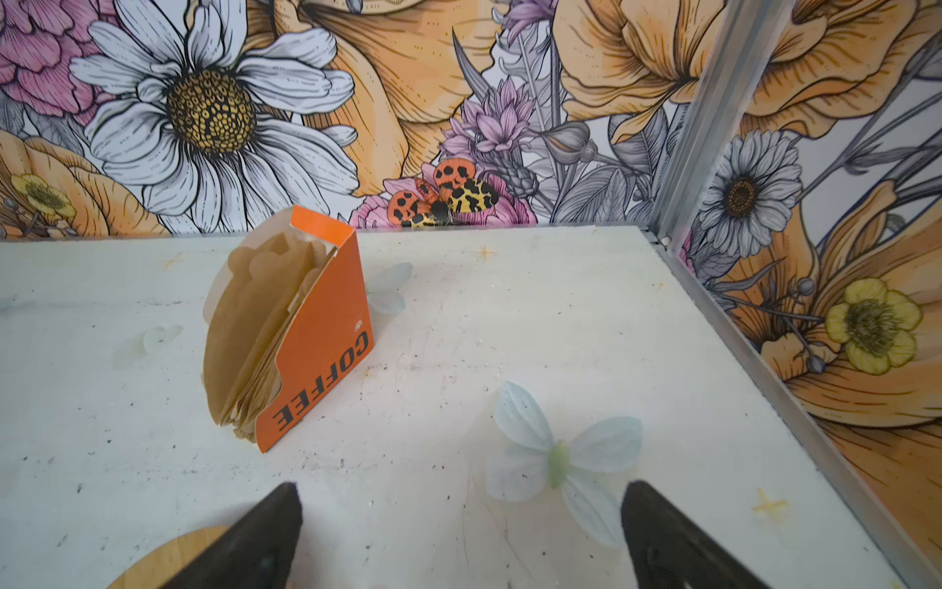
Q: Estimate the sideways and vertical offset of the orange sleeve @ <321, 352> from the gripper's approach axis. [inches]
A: left by 3.7 inches and down by 1.5 inches
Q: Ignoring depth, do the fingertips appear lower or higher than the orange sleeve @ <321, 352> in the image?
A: lower
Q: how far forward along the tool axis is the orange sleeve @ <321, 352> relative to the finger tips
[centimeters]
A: 13.0 centimeters
